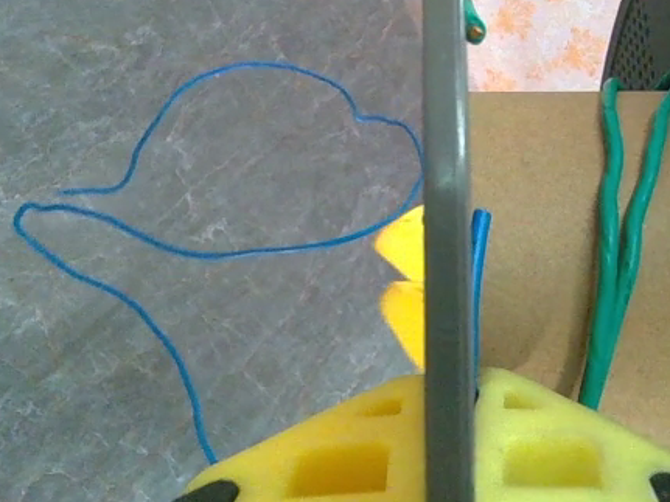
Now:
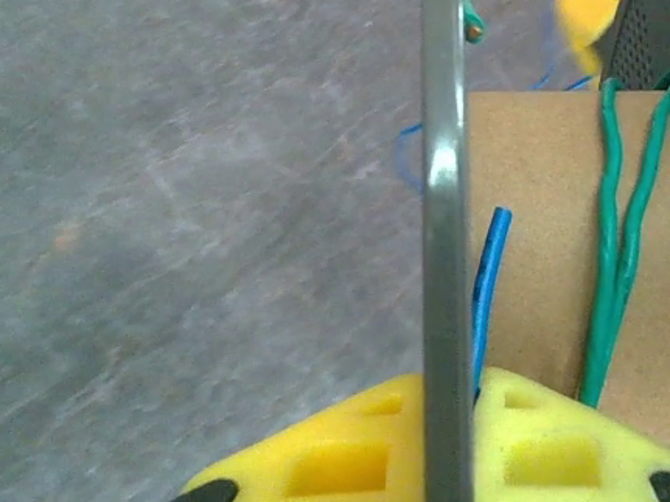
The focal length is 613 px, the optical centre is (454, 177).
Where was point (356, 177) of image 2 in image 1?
[203, 237]
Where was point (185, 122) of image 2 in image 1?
[1, 181]
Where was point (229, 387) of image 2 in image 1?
[50, 484]
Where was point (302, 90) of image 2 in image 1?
[142, 145]
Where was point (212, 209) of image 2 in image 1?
[33, 279]
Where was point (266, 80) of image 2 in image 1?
[101, 133]
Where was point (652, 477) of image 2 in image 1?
on the gripper
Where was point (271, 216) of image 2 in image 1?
[105, 284]
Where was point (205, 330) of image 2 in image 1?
[22, 420]
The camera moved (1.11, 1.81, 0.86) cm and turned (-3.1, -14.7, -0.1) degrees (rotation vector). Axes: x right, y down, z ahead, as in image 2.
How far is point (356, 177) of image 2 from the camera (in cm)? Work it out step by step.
Match in image 1: (203, 237)
Lens distortion: small
With the camera's turn undone = (203, 237) rotated by (3.1, 14.7, 0.1) degrees = (373, 200)
Disparity in y = 200 - 177 = 23 px
Pixels from centre = 200 - 177 = 23 px
Depth = (focal length × move down - pixels from centre × move ahead) / disparity = (613 × 1.81 - 23 × 0.86) / 23 = (1109.53 - 19.78) / 23 = 1089.75 / 23 = 47.4 cm
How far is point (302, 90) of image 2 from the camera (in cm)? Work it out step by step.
Match in image 1: (142, 145)
Lens distortion: small
With the camera's turn undone = (142, 145) rotated by (3.1, 14.7, 0.1) degrees = (320, 115)
Disparity in y = 115 - 90 = 25 px
Pixels from centre = 115 - 177 = -62 px
Depth = (focal length × move down - pixels from centre × move ahead) / disparity = (613 × 1.81 - (-62) × 0.86) / 25 = (1109.53 - (-53.32)) / 25 = 1162.85 / 25 = 46.5 cm
